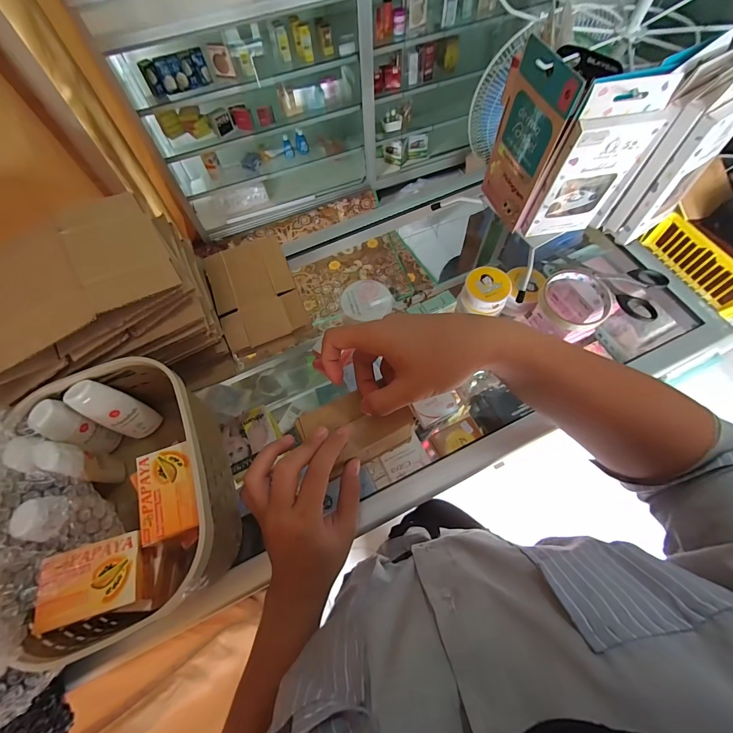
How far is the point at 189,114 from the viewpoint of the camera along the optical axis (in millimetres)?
1390

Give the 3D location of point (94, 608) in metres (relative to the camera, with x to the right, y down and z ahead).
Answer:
(-0.204, 0.181, 0.256)

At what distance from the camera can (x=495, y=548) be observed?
0.269 metres

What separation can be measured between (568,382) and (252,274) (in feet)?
1.191

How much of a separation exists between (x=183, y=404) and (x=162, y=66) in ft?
5.024

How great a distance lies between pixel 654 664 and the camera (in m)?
0.170

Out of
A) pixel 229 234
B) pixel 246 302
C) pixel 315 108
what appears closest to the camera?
pixel 246 302

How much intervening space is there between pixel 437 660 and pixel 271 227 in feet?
6.075

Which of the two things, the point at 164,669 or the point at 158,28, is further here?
the point at 158,28

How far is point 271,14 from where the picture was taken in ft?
3.918

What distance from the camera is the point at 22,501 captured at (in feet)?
0.866

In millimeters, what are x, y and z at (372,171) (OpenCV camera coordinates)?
(32, -989, 1740)

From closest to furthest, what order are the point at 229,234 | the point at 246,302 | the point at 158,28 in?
1. the point at 246,302
2. the point at 158,28
3. the point at 229,234

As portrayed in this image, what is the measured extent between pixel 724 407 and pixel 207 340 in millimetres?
1841

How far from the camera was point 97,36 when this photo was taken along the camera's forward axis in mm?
1161

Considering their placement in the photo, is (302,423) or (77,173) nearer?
(302,423)

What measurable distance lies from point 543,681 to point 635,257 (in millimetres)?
500

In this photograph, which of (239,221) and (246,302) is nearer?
(246,302)

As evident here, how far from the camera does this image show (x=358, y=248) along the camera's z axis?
180.9 centimetres

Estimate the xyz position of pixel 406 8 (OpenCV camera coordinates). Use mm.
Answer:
(160, -1438, 1374)

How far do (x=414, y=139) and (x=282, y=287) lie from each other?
1793 mm

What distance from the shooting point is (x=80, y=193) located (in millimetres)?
585

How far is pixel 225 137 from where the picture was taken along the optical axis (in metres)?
1.476
